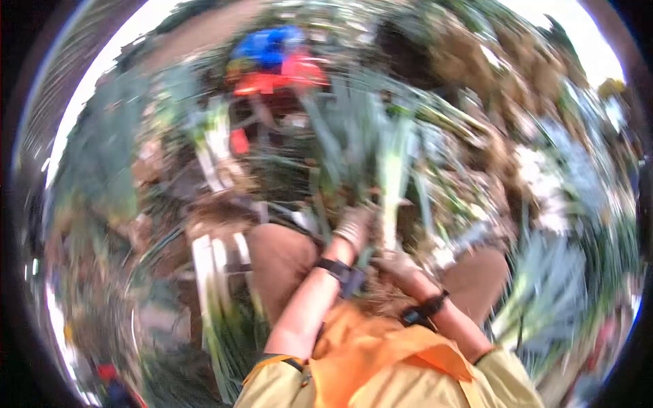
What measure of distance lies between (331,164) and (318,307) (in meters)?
0.49

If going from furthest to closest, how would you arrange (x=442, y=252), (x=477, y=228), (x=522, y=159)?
(x=522, y=159), (x=477, y=228), (x=442, y=252)

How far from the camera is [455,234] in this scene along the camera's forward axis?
2.163 ft

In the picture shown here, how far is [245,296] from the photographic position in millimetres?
693

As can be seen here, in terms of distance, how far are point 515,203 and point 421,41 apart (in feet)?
3.75

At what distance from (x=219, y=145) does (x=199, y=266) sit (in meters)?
0.48

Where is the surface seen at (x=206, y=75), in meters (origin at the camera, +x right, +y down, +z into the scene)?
(-1.068, -1.128, 1.248)

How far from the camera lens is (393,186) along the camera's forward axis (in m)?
0.55

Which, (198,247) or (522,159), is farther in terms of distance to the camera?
(522,159)

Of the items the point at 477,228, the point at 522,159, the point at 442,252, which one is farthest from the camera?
the point at 522,159

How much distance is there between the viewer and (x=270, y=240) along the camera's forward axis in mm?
472

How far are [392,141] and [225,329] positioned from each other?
90.7cm

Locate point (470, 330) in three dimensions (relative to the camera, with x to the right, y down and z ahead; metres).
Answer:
(0.260, 0.228, 0.286)

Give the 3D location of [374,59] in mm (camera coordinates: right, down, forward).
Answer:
(264, -995, 1101)

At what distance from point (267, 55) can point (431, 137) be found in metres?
0.89

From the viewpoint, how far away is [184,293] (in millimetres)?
962

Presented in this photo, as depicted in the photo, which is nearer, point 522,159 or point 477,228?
point 477,228

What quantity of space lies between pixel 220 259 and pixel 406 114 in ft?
3.13

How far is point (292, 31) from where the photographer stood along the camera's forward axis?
77.4cm

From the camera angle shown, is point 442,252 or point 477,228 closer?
point 442,252

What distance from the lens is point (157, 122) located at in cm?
99.6

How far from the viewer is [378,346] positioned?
9.27 inches

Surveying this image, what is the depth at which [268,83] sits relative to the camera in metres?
0.83
